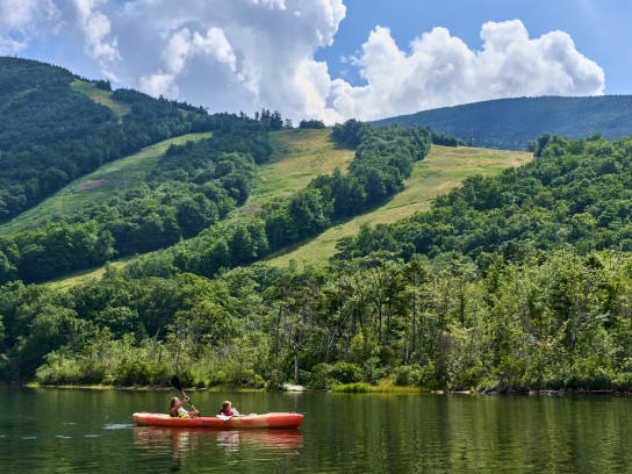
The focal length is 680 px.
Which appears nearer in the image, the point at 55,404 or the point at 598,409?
the point at 598,409

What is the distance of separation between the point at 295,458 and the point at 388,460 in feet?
16.8

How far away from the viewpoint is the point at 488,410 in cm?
5886

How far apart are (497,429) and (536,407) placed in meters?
17.6

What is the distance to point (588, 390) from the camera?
7827 centimetres

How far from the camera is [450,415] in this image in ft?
182

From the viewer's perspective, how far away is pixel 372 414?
58.5m

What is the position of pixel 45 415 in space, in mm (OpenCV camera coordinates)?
(-25026, 16525, 63461)

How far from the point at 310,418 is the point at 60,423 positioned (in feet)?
66.8

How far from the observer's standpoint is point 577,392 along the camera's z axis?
7883cm

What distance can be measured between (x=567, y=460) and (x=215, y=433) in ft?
84.3

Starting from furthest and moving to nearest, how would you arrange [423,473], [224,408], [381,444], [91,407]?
[91,407]
[224,408]
[381,444]
[423,473]

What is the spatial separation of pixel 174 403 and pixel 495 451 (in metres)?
26.9

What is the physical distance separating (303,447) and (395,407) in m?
26.9

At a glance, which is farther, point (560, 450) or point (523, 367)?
point (523, 367)

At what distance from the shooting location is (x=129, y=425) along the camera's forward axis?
53675 mm

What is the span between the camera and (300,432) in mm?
46816

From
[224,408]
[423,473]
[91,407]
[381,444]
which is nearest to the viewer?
[423,473]

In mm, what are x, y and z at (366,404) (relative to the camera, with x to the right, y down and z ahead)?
(5096, 16922, 68920)

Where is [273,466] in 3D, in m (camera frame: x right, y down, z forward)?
(-2.11, 11.41, 34.01)

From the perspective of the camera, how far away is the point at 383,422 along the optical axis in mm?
51639

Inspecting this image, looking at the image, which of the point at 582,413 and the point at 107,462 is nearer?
the point at 107,462

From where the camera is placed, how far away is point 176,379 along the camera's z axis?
5591 cm
